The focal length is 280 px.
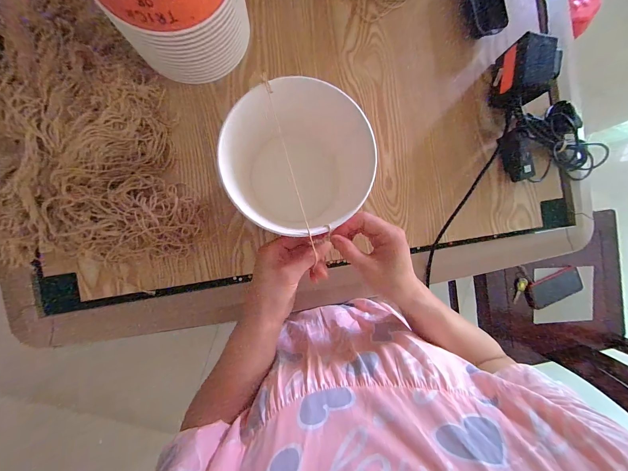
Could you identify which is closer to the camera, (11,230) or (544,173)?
(11,230)

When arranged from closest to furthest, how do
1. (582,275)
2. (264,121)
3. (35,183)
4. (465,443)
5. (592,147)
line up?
(465,443)
(264,121)
(35,183)
(592,147)
(582,275)

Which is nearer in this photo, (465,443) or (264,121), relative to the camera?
(465,443)

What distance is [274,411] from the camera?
0.288 metres

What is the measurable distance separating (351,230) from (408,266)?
76 millimetres

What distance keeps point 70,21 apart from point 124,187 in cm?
23.5

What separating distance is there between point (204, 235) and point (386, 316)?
0.285 m

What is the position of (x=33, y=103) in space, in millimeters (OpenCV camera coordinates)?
(-332, -157, 341)

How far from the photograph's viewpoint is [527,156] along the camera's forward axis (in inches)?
16.63

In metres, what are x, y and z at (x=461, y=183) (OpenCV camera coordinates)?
(0.236, -0.083, 0.440)

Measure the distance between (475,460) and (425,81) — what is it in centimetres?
47.7

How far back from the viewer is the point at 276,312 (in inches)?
12.14

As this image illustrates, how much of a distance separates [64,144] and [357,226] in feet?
1.198

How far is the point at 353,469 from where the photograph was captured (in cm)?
22.7

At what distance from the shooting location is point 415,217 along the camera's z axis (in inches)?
17.29

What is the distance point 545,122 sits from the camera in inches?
16.07

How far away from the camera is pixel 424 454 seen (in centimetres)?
22.7

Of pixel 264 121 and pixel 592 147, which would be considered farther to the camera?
pixel 592 147

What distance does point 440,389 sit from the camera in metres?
0.276

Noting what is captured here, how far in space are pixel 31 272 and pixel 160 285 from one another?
16.7cm

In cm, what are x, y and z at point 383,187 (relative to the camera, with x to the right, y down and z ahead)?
(10.9, -7.4, 43.1)

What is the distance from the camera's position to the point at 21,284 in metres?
0.403

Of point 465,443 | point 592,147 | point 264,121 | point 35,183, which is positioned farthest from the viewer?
point 592,147
